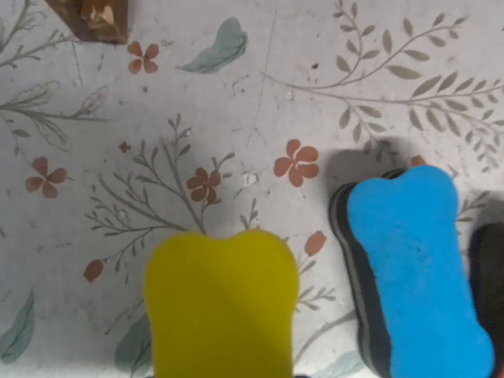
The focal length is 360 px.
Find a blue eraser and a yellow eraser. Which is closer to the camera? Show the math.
Blue eraser: at (424, 342), depth: about 11.9 cm
Yellow eraser: at (219, 290), depth: about 8.5 cm
Depths: 8.5 < 11.9
Closer: yellow eraser
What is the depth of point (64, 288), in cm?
13.1
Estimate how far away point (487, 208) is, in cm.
14.1
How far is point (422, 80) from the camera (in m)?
0.14
